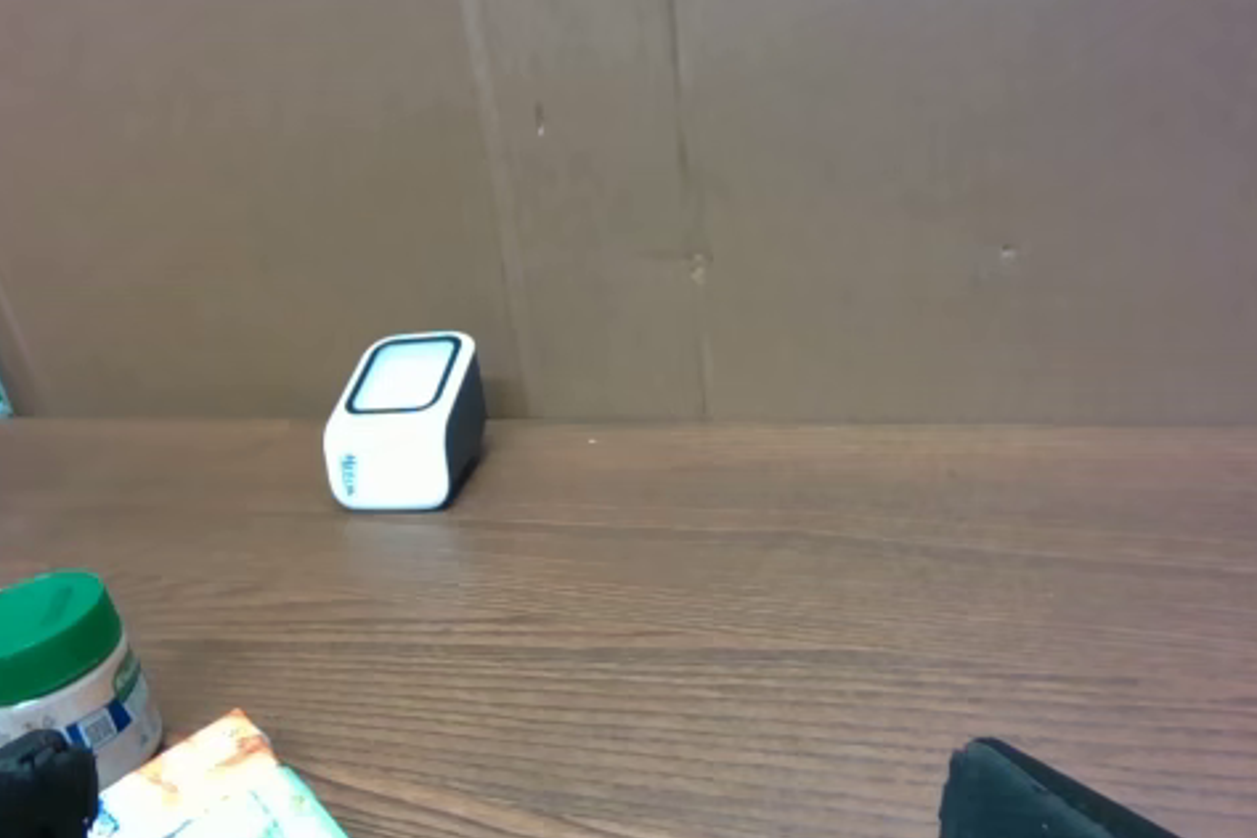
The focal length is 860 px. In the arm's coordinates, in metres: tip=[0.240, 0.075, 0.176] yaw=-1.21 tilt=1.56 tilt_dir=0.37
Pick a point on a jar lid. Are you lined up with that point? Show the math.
Jar lid: at (33, 637)
Going straight down, the gripper lands: below the picture
Offset right in the picture ≈ -0.223 m
Offset up in the picture ≈ 0.207 m
Picture right, in the arm's axes = (cos(yaw), sin(yaw)) = (cos(-1.21), sin(-1.21)) = (0.353, -0.936)
Picture up, in the arm's axes = (-sin(yaw), cos(yaw)) = (0.936, 0.353)
Move = offset right · picture right + offset up · picture up = -0.223 · (0.353, -0.936) + 0.207 · (0.936, 0.353) = (0.115, 0.282) m
New position = tip + move = (0.240, 0.075) + (0.115, 0.282) = (0.355, 0.357) m
Distance to move = √(0.115² + 0.282²) = 0.305 m
Lined up (within 0.02 m)? 0.305 ≥ 0.02, so no
